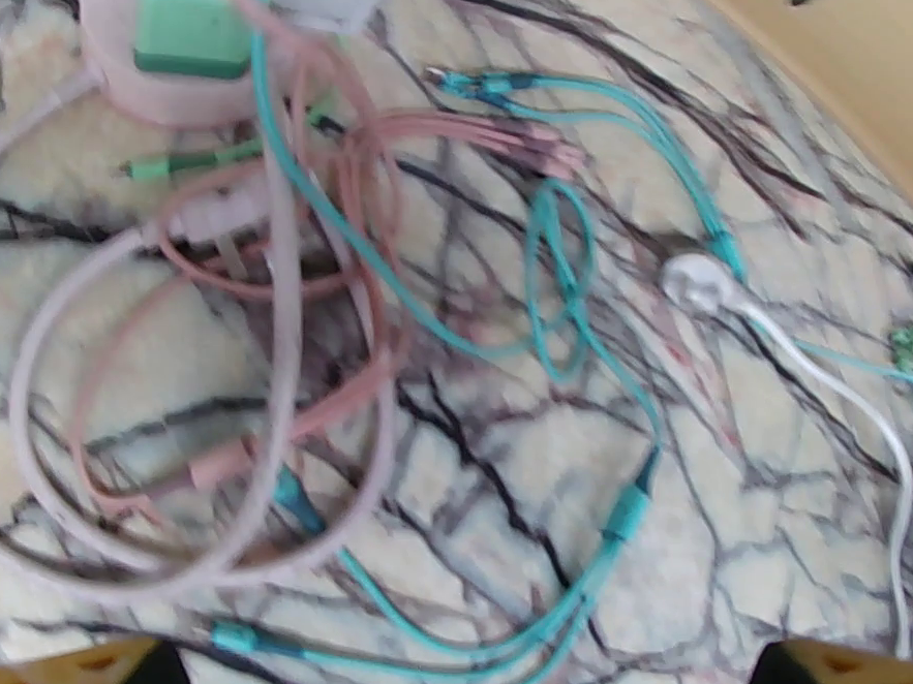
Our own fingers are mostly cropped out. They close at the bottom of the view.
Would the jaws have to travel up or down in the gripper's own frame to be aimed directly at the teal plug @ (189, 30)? up
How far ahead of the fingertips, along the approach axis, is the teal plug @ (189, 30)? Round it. roughly 0.15 m
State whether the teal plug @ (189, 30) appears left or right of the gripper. left
